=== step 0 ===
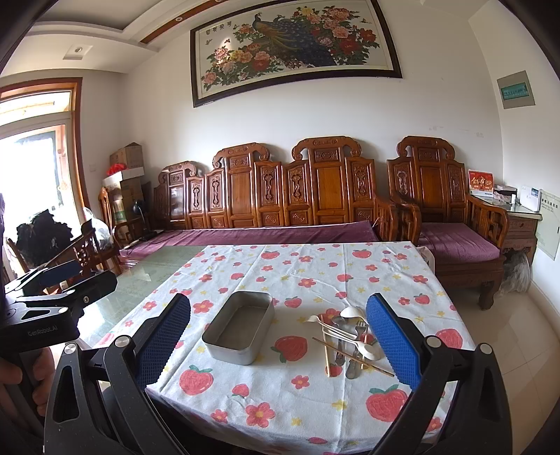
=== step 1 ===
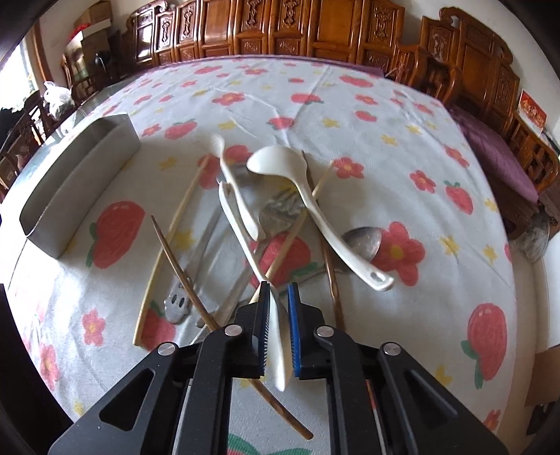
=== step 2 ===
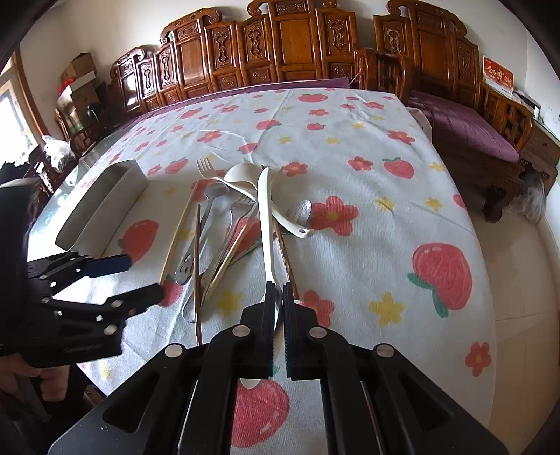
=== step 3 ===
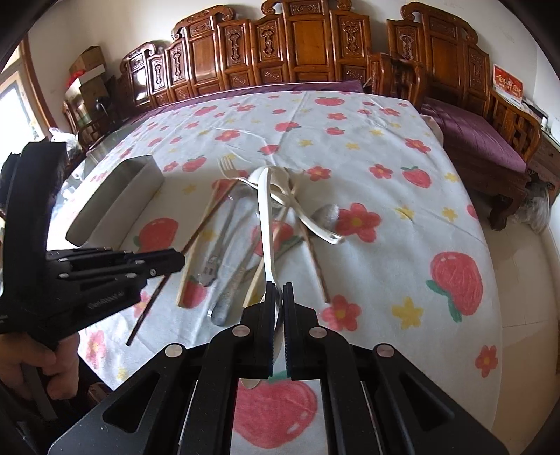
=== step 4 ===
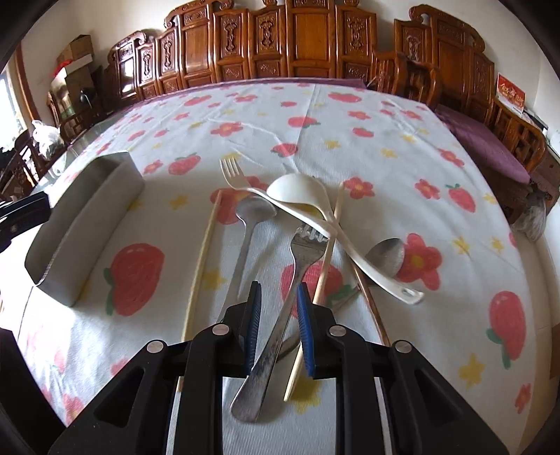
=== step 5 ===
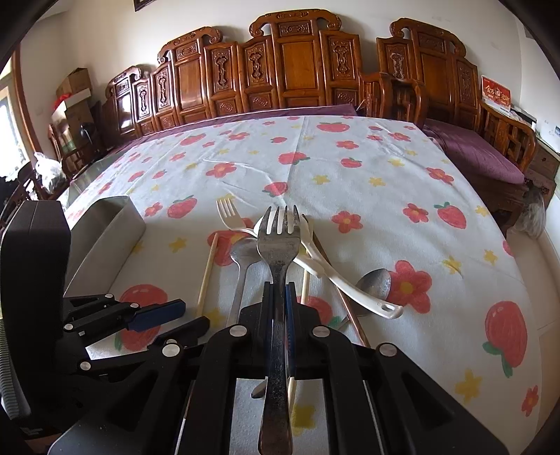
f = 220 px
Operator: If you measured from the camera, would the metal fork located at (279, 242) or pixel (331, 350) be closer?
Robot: Pixel (331, 350)
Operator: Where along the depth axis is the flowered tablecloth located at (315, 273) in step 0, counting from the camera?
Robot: Approximately 732 millimetres
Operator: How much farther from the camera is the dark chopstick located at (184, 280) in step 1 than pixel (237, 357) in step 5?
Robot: 77 millimetres
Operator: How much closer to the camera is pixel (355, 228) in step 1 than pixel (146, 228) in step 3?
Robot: 125 millimetres
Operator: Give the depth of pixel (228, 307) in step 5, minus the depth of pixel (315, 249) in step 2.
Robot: -32 millimetres
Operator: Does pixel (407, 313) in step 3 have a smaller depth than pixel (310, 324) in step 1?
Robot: No
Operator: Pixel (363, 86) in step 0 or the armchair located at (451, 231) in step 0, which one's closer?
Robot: The armchair located at (451, 231) in step 0
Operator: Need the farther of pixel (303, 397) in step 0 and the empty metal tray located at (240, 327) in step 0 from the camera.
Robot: The empty metal tray located at (240, 327) in step 0
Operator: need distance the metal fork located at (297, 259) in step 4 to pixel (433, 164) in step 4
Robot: Approximately 255 millimetres
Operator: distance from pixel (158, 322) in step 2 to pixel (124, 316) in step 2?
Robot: Approximately 85 millimetres
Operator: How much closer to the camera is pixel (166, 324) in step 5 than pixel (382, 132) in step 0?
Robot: 1178 millimetres
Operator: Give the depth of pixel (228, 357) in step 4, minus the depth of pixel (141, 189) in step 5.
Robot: -304 millimetres
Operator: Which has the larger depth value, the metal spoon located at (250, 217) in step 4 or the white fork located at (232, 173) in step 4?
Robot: The white fork
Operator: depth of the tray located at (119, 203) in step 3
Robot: Approximately 256 millimetres
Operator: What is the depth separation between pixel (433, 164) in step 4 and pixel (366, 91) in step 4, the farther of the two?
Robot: Approximately 202 millimetres
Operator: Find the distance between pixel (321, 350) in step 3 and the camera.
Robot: Approximately 72 millimetres
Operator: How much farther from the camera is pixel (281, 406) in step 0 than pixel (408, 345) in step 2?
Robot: 162 millimetres
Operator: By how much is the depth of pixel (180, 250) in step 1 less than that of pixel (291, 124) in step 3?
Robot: 245 millimetres
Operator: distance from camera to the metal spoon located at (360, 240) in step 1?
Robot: Approximately 147 millimetres
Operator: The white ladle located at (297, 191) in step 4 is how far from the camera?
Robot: Approximately 184 millimetres
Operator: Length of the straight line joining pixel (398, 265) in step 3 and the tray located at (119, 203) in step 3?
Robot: Approximately 375 millimetres
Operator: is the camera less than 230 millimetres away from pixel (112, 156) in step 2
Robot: No
